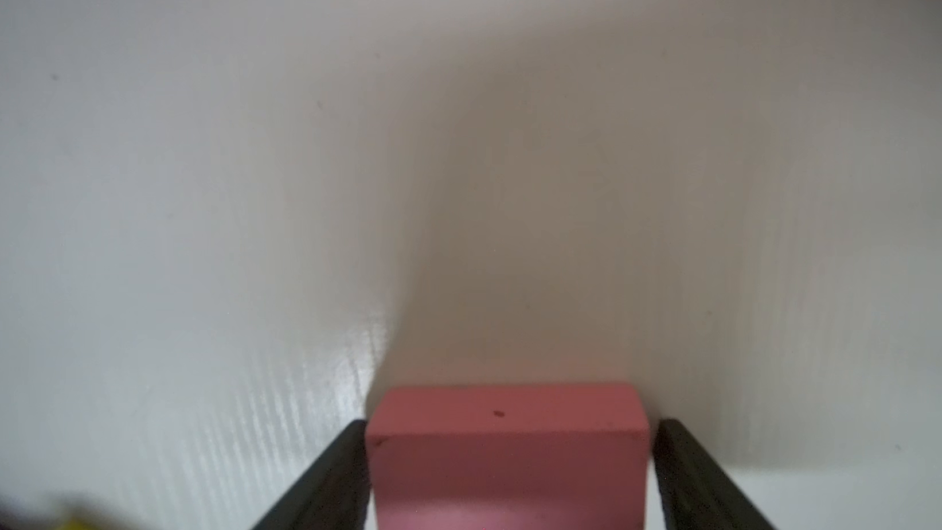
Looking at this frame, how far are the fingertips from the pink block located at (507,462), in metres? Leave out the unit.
0.016
